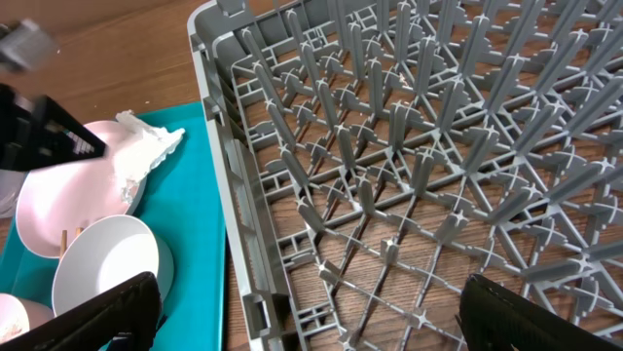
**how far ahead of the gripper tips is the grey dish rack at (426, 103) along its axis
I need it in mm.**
276 mm

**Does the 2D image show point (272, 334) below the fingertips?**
yes

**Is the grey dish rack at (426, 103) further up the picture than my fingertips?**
yes

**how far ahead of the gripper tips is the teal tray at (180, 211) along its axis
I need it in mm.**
252 mm

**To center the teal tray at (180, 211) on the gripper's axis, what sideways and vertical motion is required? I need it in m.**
left by 0.155 m, down by 0.126 m

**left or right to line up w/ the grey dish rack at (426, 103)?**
right

